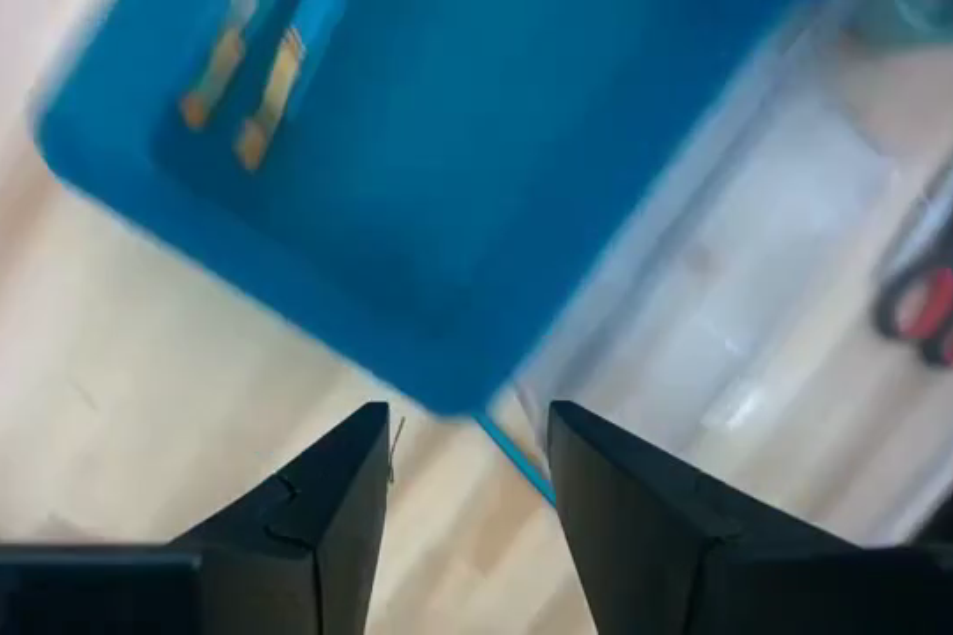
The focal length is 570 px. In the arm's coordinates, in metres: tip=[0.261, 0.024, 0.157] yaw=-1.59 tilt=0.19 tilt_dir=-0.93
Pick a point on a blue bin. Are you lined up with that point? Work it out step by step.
Blue bin: at (491, 120)
Going straight down, the gripper lands at: (389, 282)
Offset right in the image ≈ 0.049 m
Offset up in the image ≈ 0.074 m
Image right, in the arm's axes = (cos(yaw), sin(yaw)) = (cos(-1.59), sin(-1.59)) = (-0.019, -1.000)
Image up, in the arm's axes = (-sin(yaw), cos(yaw)) = (1.000, -0.019)
Move = offset right * image right + offset up * image up = 0.049 * (-0.019, -1.000) + 0.074 * (1.000, -0.019) = (0.073, -0.050) m
Goal = tip + move = (0.261, 0.024) + (0.073, -0.050) = (0.334, -0.026) m
Length of the move = sqrt(0.073^2 + (-0.050)^2) = 0.088 m
Lined up (within 0.02 m)? 0.088 >= 0.02, so no
